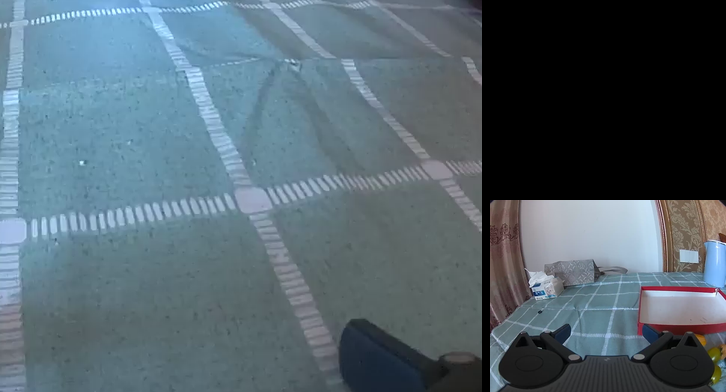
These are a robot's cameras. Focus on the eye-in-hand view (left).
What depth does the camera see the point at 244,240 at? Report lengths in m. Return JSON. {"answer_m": 0.192}
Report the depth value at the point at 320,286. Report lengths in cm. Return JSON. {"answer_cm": 17.9}
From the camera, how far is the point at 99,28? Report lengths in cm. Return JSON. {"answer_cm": 33.0}
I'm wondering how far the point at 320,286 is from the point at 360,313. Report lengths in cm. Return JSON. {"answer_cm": 1.6}
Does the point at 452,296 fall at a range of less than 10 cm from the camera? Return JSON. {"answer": false}
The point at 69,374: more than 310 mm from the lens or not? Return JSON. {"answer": false}
